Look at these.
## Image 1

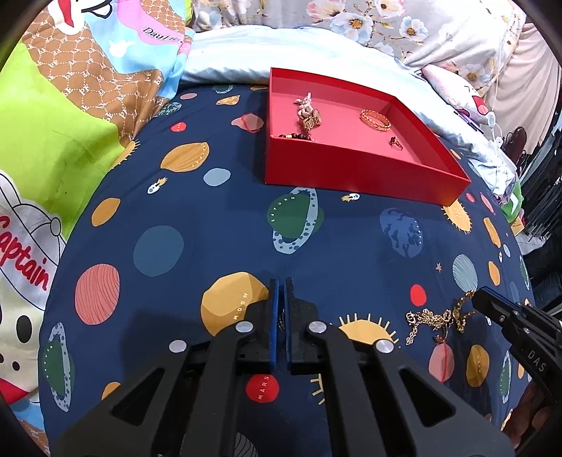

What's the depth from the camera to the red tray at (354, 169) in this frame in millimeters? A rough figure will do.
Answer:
175
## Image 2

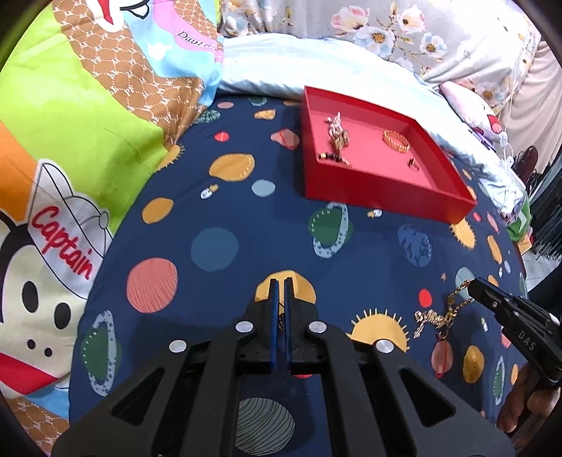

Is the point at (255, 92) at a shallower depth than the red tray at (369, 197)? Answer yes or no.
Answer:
No
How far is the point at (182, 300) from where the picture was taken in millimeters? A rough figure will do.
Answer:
146
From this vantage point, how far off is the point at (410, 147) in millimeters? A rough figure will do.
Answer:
355
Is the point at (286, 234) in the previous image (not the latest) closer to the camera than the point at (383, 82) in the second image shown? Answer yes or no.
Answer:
Yes
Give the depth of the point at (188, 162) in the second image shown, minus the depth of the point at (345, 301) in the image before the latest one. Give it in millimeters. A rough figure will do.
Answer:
95
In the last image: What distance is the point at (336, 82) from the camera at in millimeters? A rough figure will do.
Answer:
407
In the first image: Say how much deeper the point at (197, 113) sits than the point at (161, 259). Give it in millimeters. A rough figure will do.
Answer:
121
